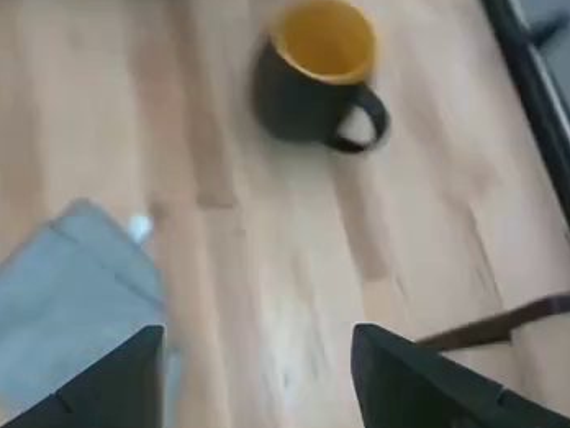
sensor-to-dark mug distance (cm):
45.1
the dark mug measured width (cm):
10.1
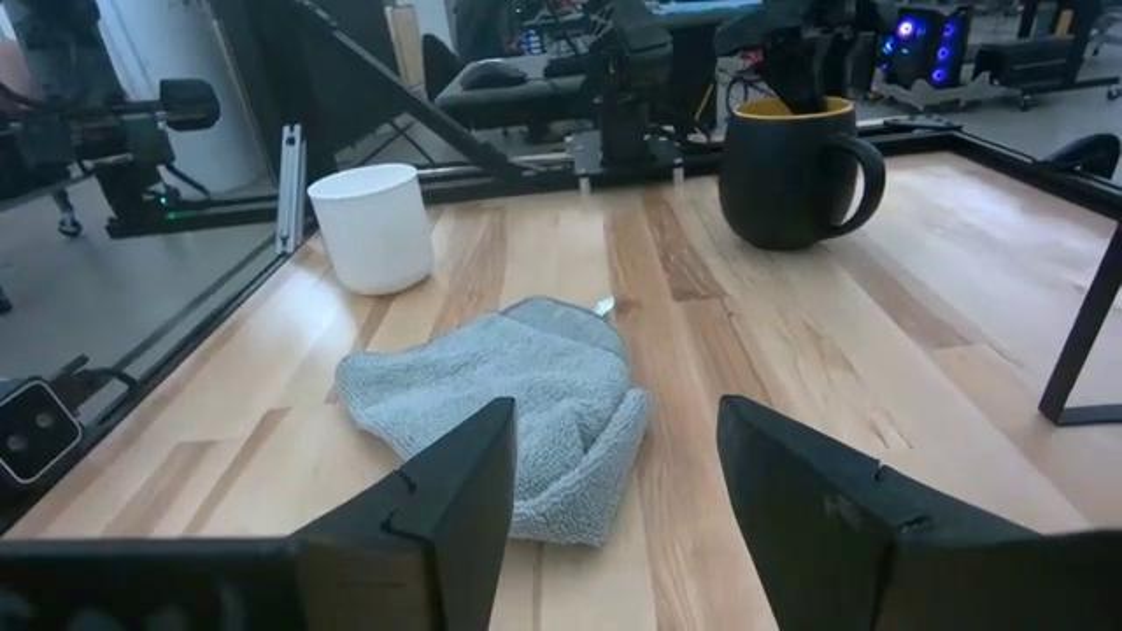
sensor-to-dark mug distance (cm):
41.5
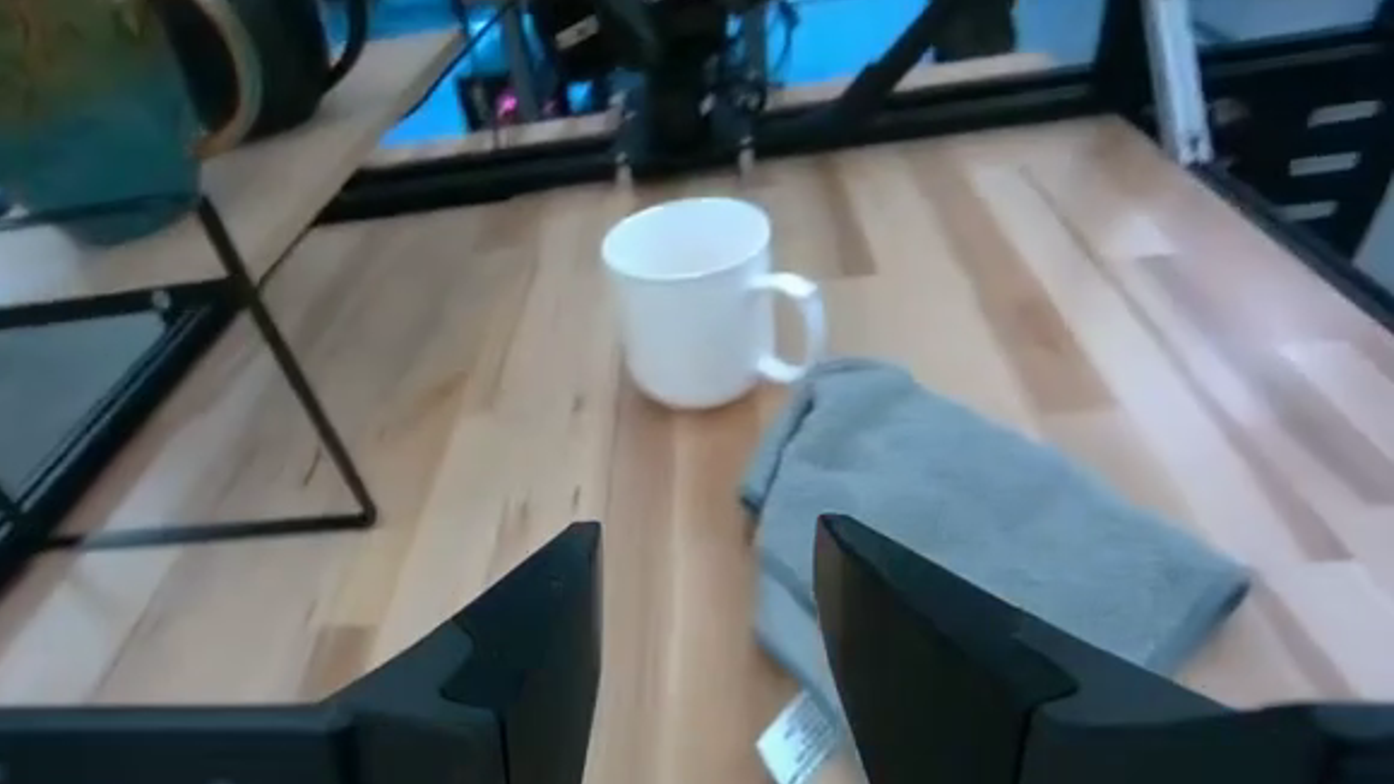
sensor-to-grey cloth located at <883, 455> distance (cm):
35.2
